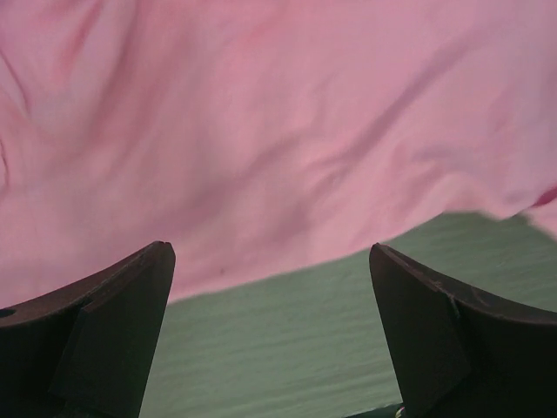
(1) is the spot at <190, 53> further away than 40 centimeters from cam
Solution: no
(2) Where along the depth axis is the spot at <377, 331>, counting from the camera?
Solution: 27.0 centimeters, roughly.
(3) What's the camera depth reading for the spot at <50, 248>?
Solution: The camera is 20.7 centimeters from the spot at <50, 248>.
